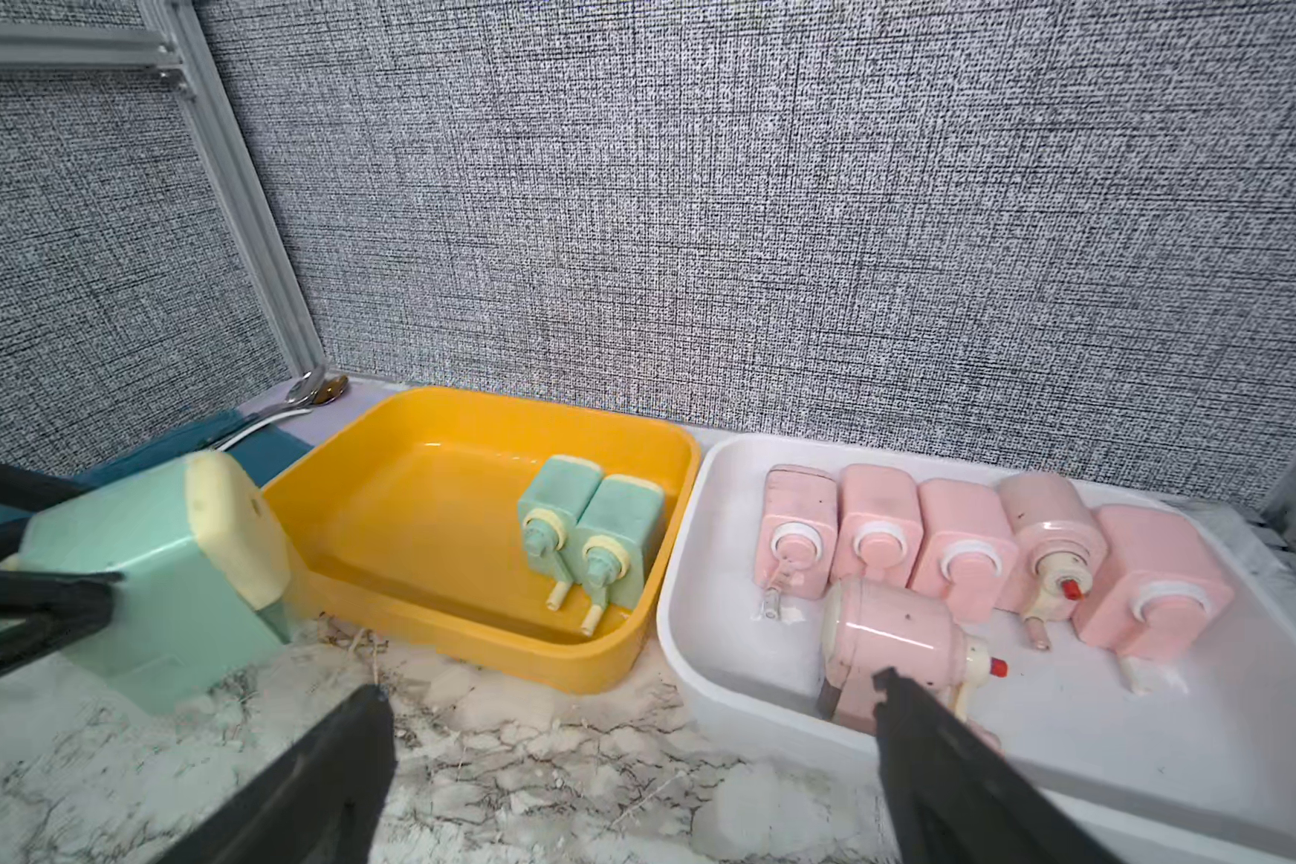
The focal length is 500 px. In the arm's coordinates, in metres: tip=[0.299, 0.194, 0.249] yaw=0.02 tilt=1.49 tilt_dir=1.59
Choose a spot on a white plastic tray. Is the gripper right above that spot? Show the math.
White plastic tray: at (1212, 778)
Going straight down, the gripper lands: below the picture
Gap right in the picture ≈ 0.323 m
Gap up in the picture ≈ 0.099 m
Picture right, in the arm's axes = (cos(yaw), sin(yaw)) = (cos(0.02), sin(0.02)) = (1.000, 0.020)
Picture up, in the arm's axes = (-sin(yaw), cos(yaw)) = (-0.020, 1.000)
Move = gap right * picture right + gap up * picture up = 0.323 * (1.000, 0.020) + 0.099 * (-0.020, 1.000) = (0.321, 0.105) m
Target = tip + move = (0.299, 0.194) + (0.321, 0.105) = (0.620, 0.299) m
Distance to move = sqrt(0.321^2 + 0.105^2) = 0.338 m
Lined up (within 0.02 m)? 0.338 >= 0.02, so no
